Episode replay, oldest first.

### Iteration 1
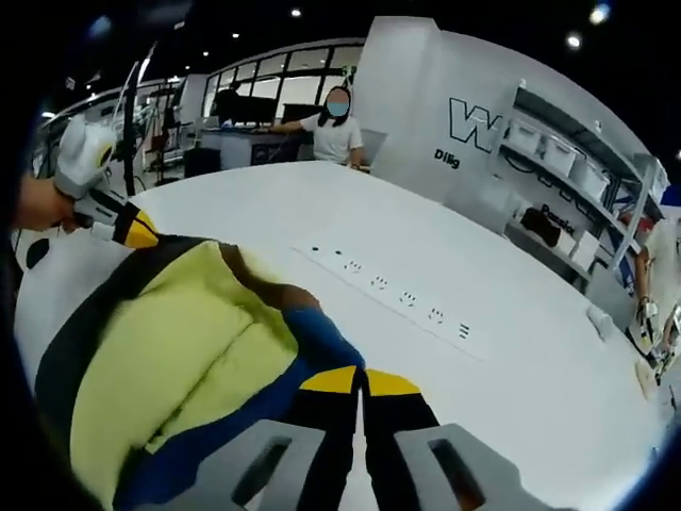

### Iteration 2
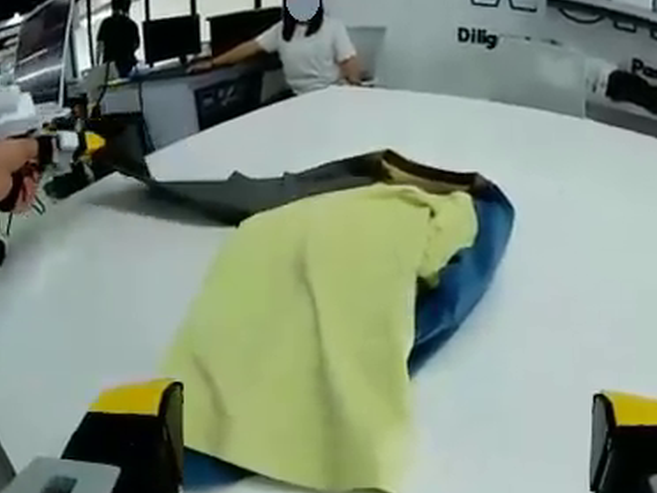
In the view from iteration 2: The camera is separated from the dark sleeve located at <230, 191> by 18.6 inches.
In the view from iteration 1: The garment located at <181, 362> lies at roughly 4.8 inches from the camera.
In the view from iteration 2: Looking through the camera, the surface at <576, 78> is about 52.7 inches away.
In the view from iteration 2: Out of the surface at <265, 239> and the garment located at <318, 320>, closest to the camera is the garment located at <318, 320>.
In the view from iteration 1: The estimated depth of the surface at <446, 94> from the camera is 66.1 inches.
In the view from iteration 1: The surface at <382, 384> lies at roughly 3.5 inches from the camera.
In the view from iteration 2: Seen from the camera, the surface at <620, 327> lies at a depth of 9.1 inches.
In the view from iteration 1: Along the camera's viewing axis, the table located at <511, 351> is 9.1 inches out.
